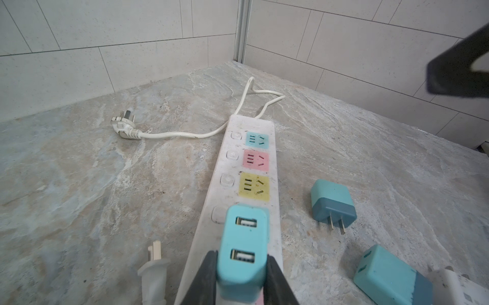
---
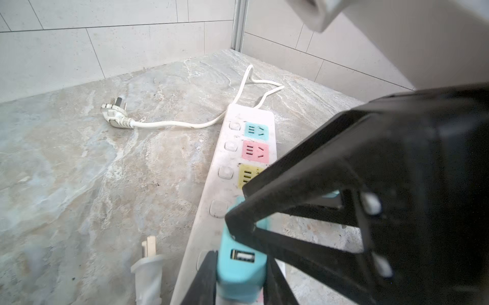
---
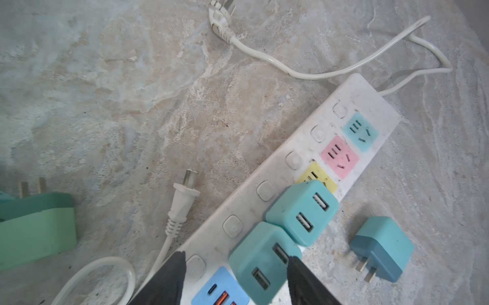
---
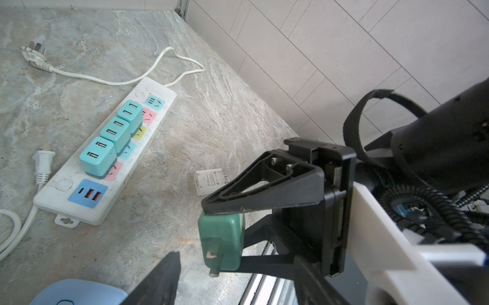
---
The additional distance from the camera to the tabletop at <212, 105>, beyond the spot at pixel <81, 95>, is 160 mm.
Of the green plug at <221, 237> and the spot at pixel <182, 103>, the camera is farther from the spot at pixel <182, 103>.
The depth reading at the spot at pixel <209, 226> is 123 mm.
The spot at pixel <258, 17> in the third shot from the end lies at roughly 558 mm from the camera.
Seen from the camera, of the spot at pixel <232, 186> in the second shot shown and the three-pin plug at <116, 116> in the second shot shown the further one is the three-pin plug at <116, 116> in the second shot shown.
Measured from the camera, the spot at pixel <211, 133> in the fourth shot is 442 mm away.
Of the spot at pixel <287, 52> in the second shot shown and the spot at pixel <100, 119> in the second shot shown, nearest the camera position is the spot at pixel <100, 119> in the second shot shown.
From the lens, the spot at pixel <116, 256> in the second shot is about 143 mm away.
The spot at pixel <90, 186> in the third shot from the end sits 182 mm from the camera.
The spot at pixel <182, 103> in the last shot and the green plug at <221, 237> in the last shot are 397 mm apart.
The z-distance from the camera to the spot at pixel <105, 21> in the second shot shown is 325 mm.
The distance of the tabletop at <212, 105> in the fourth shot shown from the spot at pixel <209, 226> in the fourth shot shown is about 420 mm.
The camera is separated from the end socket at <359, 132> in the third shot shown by 187 mm.
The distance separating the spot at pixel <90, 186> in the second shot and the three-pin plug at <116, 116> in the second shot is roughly 98 mm.
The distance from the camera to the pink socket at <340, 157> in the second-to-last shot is 176 mm.
